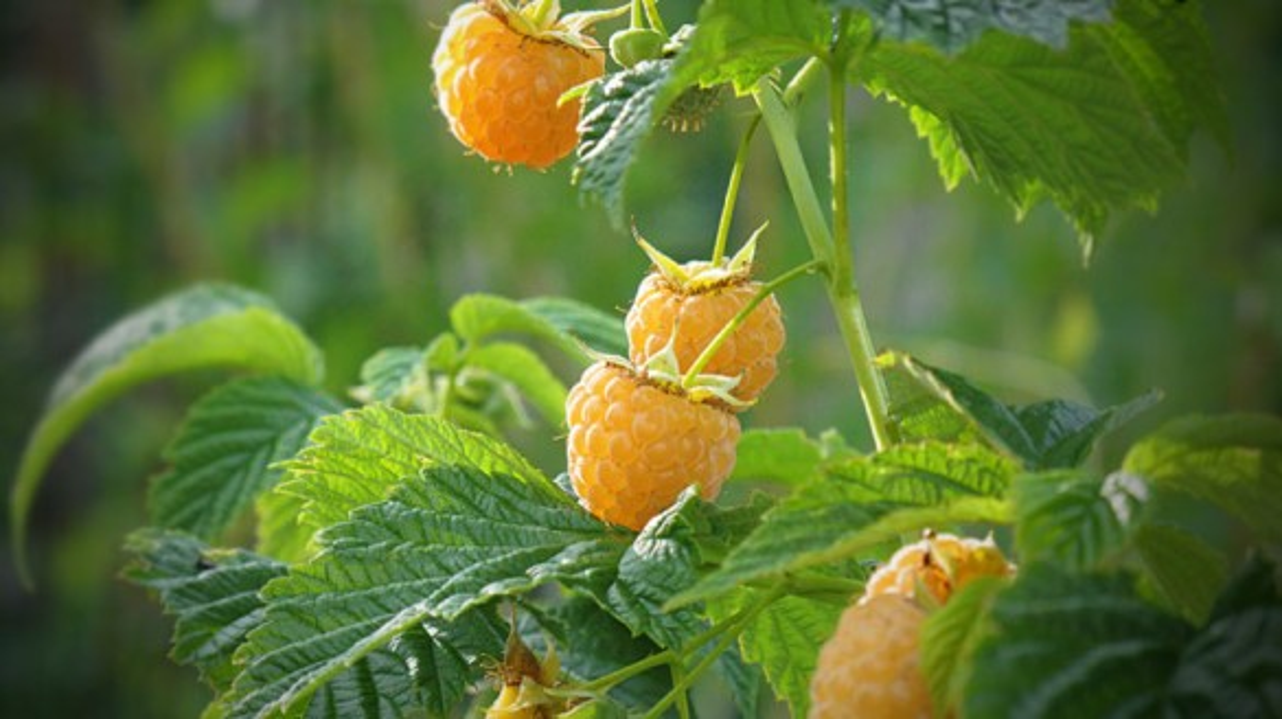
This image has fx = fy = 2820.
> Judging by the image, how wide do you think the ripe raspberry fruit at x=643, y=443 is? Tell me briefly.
1.9 cm, roughly.
